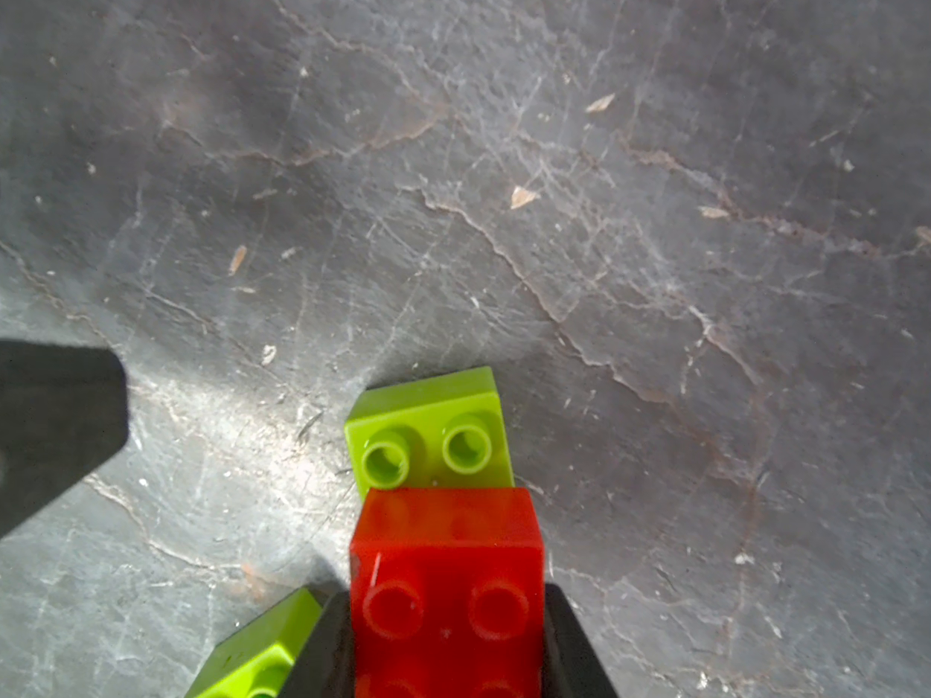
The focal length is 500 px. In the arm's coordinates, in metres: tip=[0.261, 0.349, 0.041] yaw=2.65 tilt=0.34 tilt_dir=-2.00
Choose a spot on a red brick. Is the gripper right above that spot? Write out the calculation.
Red brick: pixel (445, 543)
Where the gripper would land: (445, 637)
Error right in the image ≈ 0.000 m
Error up in the image ≈ 0.023 m
Image right, in the arm's axes = (cos(yaw), sin(yaw)) = (cos(2.65), sin(2.65)) = (-0.882, 0.472)
Image up, in the arm's axes = (-sin(yaw), cos(yaw)) = (-0.472, -0.882)
Move = error right · image right + error up · image up = 0.000 · (-0.882, 0.472) + 0.023 · (-0.472, -0.882) = (-0.011, -0.020) m
Target = tip + move = (0.261, 0.349) + (-0.011, -0.020) = (0.250, 0.329) m
Length of the move = √((-0.011)² + (-0.020)²) = 0.023 m
Lined up (within 0.02 m)? 0.023 ≥ 0.02, so no
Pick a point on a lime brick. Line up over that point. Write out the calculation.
Lime brick: pixel (431, 427)
Where the gripper would land: (445, 637)
Error right in the image ≈ -0.003 m
Error up in the image ≈ 0.036 m
Image right, in the arm's axes = (cos(yaw), sin(yaw)) = (cos(2.65), sin(2.65)) = (-0.882, 0.472)
Image up, in the arm's axes = (-sin(yaw), cos(yaw)) = (-0.472, -0.882)
Move = error right · image right + error up · image up = -0.003 · (-0.882, 0.472) + 0.036 · (-0.472, -0.882) = (-0.014, -0.033) m
Target = tip + move = (0.261, 0.349) + (-0.014, -0.033) = (0.247, 0.316) m
Length of the move = √((-0.014)² + (-0.033)²) = 0.036 m
Lined up to begin with (within 0.02 m)? 0.036 ≥ 0.02, so no
